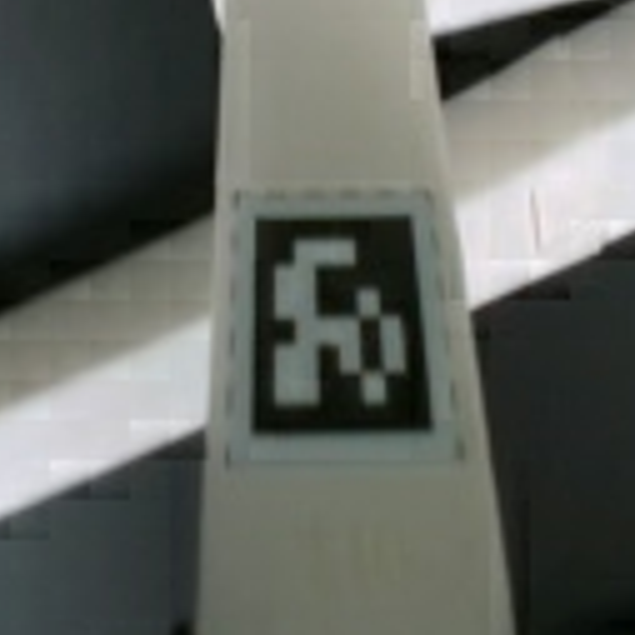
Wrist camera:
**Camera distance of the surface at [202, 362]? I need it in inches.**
8.6 inches

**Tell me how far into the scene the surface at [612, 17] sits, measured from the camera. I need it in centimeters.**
21.9 centimeters

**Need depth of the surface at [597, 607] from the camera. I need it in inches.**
12.0 inches

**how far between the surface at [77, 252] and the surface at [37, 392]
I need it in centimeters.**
3.0 centimeters

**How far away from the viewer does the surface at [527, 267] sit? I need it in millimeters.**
211 millimeters

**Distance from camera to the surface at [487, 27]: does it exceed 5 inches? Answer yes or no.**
Yes

